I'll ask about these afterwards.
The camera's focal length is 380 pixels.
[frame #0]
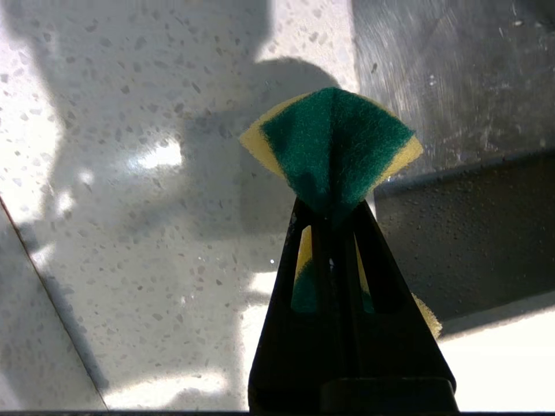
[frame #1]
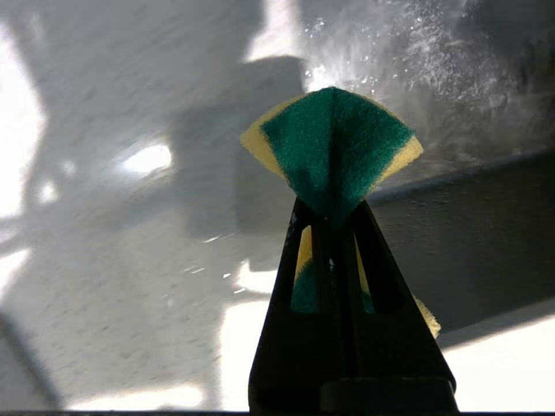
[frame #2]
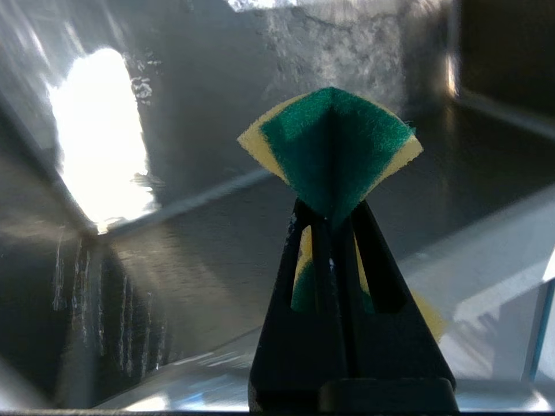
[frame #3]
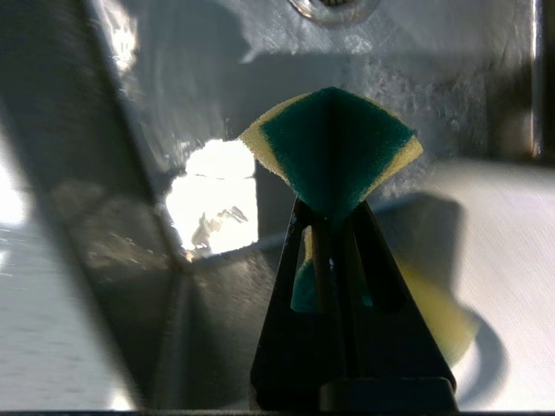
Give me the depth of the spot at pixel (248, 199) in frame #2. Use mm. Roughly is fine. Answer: 417 mm.
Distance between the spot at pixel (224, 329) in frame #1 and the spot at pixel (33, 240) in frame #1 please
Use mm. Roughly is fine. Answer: It comes to 92 mm.
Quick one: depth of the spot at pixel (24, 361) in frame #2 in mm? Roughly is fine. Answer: Approximately 246 mm.
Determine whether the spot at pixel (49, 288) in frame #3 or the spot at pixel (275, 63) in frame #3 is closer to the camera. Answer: The spot at pixel (49, 288) in frame #3 is closest.
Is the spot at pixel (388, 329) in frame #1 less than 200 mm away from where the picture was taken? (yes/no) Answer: yes
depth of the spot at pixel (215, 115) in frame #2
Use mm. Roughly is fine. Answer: Approximately 409 mm.
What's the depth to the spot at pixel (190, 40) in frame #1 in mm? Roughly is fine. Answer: Roughly 143 mm.
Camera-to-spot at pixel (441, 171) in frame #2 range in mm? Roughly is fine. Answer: Depth: 378 mm.
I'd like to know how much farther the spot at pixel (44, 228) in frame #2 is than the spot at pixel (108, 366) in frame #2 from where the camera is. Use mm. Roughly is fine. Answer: It's 55 mm deeper.
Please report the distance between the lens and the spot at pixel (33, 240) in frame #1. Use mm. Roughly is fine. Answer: About 160 mm from the camera.
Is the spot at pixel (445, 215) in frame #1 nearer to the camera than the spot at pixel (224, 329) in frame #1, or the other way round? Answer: The closer one is the spot at pixel (224, 329) in frame #1.
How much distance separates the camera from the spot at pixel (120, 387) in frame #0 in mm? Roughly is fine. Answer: Approximately 193 mm.
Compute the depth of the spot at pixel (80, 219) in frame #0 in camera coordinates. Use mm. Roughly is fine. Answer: The spot at pixel (80, 219) in frame #0 sits about 163 mm away.
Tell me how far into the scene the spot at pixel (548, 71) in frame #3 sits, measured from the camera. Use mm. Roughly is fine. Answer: About 435 mm.
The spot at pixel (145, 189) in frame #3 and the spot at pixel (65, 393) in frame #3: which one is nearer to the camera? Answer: Should be the spot at pixel (65, 393) in frame #3.
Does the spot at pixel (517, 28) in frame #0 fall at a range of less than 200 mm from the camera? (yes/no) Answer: no
